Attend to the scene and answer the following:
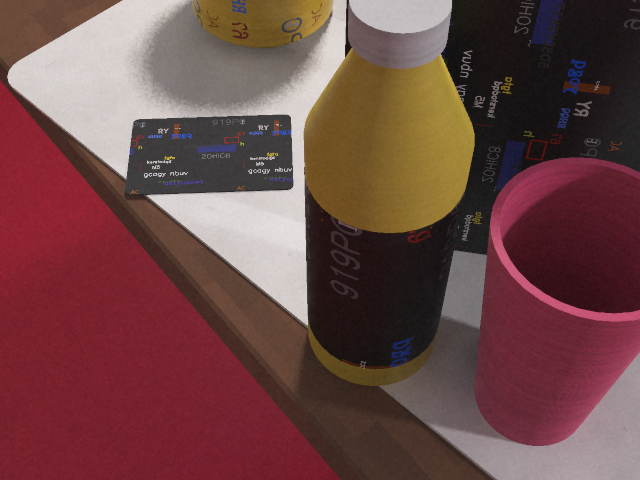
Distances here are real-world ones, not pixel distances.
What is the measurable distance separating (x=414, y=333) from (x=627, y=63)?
0.428ft

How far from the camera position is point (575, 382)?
1.010 ft

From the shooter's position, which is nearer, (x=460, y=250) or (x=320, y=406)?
(x=320, y=406)

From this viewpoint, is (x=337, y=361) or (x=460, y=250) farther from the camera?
(x=460, y=250)

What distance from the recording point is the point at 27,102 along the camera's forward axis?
20.04 inches

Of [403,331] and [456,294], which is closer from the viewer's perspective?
[403,331]

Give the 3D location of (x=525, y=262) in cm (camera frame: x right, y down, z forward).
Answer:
(8.0, 0.9, 34.3)

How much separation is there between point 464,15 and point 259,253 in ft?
0.529

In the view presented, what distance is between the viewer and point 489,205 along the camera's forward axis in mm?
395

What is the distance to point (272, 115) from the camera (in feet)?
1.578

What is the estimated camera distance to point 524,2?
1.009ft

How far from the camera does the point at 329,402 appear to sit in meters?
0.378

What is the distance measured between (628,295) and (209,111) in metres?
0.252

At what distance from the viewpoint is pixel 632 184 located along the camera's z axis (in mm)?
306

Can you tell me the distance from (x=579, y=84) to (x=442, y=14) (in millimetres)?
103

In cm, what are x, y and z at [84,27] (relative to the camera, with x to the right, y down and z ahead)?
(-14.2, -12.8, 52.8)

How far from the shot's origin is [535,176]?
0.307 m
